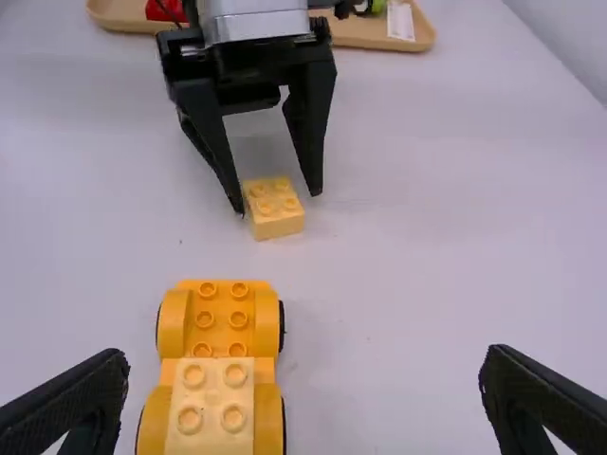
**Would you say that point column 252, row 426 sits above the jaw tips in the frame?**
Nope.

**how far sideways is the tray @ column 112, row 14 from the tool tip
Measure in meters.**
0.203 meters to the left.

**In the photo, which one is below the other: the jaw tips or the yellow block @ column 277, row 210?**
The jaw tips appear below the yellow block @ column 277, row 210 in the photo.

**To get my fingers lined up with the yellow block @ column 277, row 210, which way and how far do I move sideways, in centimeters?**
That's 1.8 centimeters to the left.

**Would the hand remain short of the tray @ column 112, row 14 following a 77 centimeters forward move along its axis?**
nope

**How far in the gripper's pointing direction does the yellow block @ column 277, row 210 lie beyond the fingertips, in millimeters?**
Around 146 millimeters to go.

